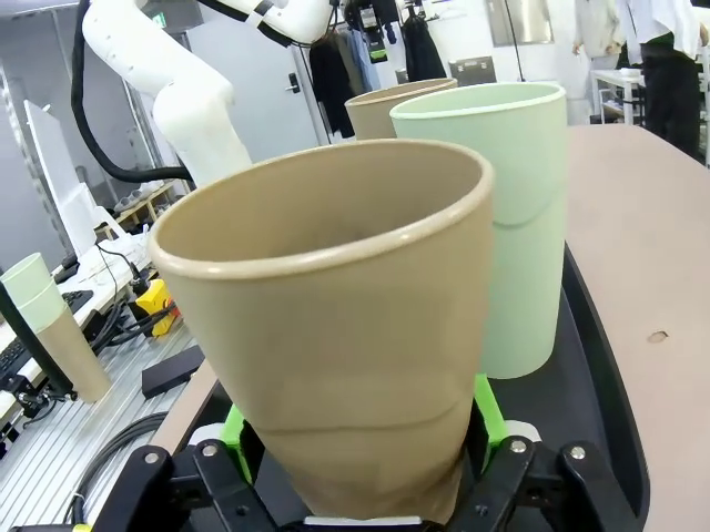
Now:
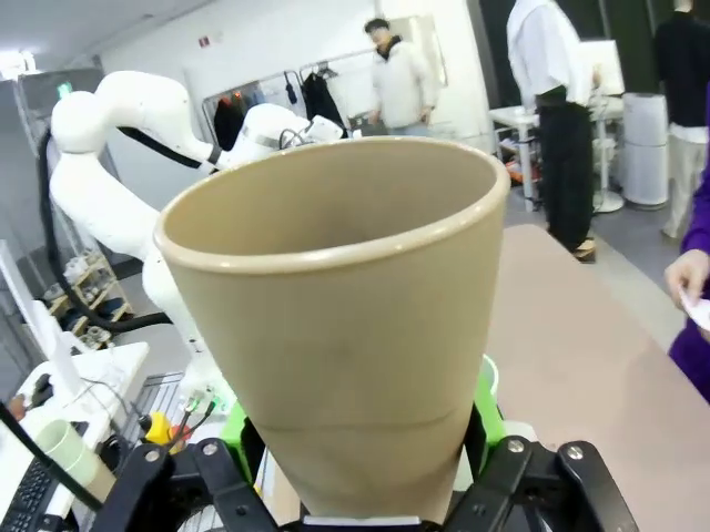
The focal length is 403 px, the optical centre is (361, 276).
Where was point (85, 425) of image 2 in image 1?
[90, 293]
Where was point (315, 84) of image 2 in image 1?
[415, 26]
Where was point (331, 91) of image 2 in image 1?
[431, 34]
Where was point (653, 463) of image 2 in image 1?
out of view
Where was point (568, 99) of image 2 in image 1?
[675, 47]
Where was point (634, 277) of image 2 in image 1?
out of view
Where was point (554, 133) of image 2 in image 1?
[659, 86]
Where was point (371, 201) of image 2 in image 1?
moved
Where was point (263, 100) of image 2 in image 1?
[361, 38]
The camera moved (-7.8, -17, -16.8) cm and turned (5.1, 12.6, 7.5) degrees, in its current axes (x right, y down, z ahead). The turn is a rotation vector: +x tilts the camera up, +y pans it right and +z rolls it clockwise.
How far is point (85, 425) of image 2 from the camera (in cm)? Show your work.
In image 1: (90, 293)
Lens distortion: too large to triangulate
Estimated depth ≈ 78.0 cm
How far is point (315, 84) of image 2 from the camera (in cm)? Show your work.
In image 1: (415, 26)
Lens distortion: too large to triangulate
Estimated depth ≈ 345.4 cm
